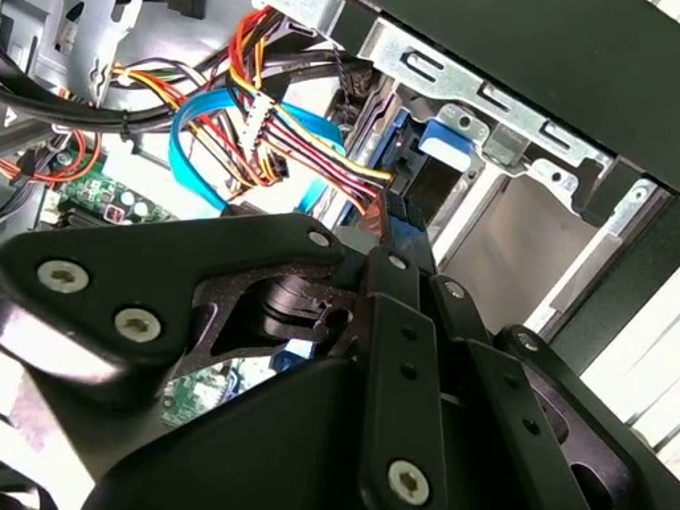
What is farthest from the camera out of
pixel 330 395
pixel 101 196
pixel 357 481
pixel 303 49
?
pixel 101 196

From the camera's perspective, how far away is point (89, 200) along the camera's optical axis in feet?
1.088

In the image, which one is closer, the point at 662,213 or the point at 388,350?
the point at 388,350

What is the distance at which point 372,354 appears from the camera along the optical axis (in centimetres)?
8.4

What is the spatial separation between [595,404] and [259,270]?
75mm

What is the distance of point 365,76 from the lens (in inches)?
10.44

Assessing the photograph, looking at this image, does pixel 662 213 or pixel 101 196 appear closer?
pixel 662 213

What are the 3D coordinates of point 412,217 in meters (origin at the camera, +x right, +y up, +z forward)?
(0.021, 0.011, 0.153)

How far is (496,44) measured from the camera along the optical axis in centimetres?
13.9

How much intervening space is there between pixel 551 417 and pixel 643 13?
10.7 centimetres

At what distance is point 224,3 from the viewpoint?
0.294 m

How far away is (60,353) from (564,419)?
0.093m

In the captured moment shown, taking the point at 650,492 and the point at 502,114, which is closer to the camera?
the point at 650,492

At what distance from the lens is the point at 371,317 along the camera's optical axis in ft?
0.311

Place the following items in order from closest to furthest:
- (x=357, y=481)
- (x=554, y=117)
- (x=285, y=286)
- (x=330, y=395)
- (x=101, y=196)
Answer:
1. (x=357, y=481)
2. (x=330, y=395)
3. (x=285, y=286)
4. (x=554, y=117)
5. (x=101, y=196)

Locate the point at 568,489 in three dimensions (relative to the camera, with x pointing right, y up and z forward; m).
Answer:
(0.033, -0.034, 0.073)

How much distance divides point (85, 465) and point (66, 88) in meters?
0.246

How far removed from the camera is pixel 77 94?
0.261 metres

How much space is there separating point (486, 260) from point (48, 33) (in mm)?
249

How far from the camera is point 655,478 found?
90mm

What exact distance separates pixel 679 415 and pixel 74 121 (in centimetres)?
46.9

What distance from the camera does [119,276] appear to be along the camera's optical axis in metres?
0.077

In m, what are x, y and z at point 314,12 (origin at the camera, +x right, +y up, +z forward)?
(-0.007, 0.065, 0.142)
